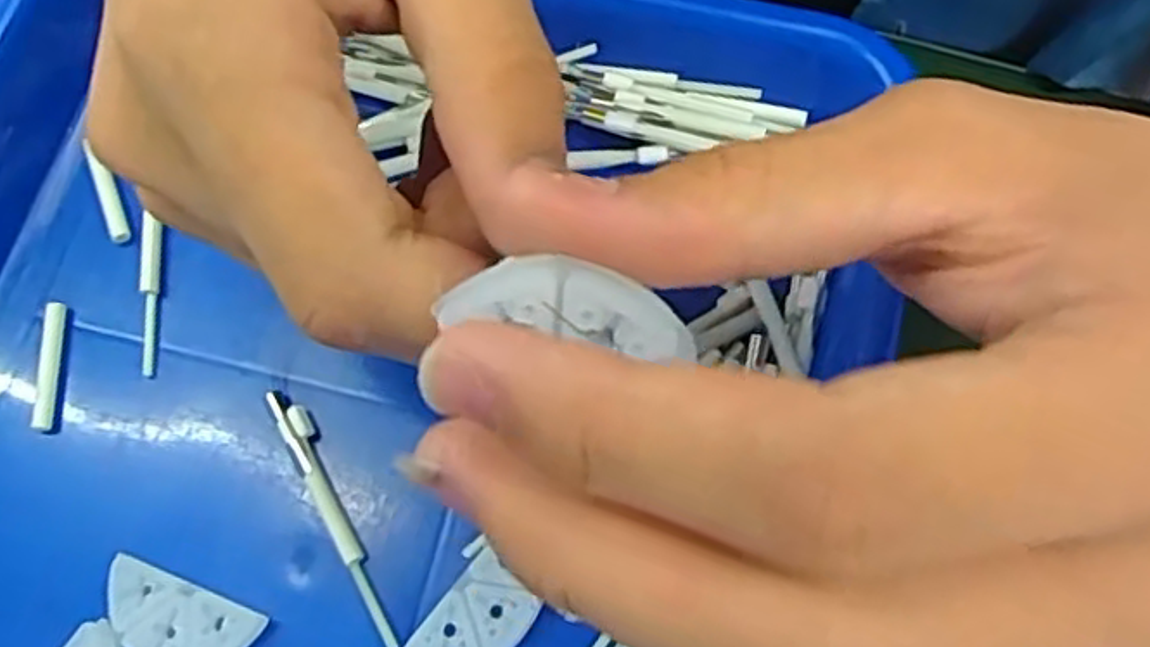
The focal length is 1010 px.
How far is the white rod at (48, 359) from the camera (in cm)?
26.1
